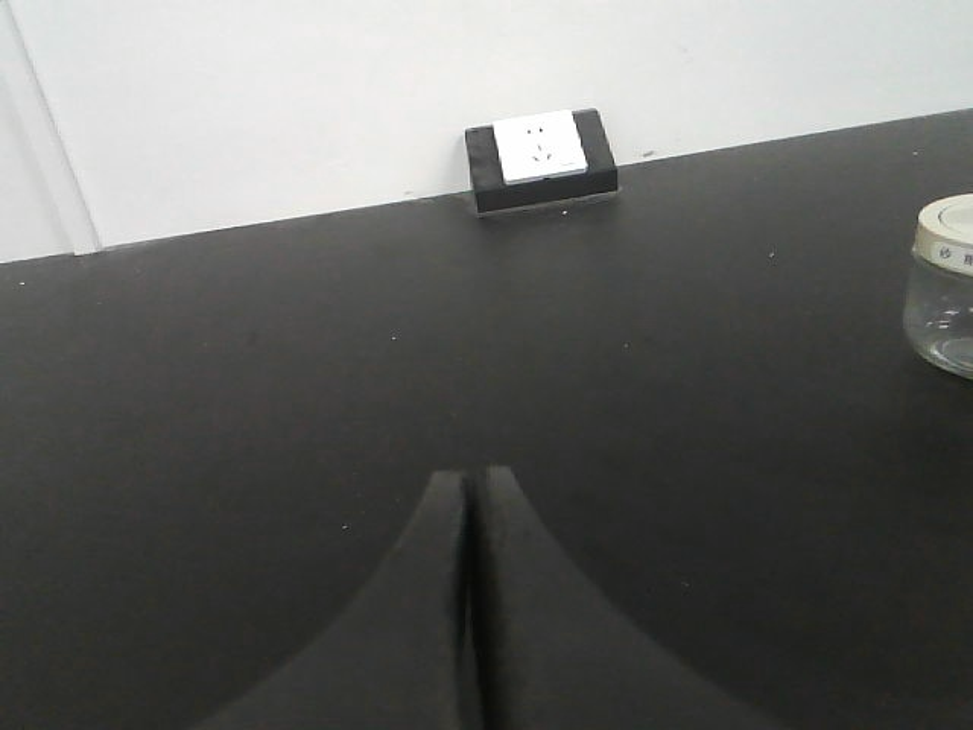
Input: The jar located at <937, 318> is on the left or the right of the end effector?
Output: right
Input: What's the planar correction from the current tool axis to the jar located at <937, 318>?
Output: right: 24.5 centimeters, then down: 6.7 centimeters
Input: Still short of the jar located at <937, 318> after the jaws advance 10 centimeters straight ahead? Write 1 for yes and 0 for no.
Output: 1
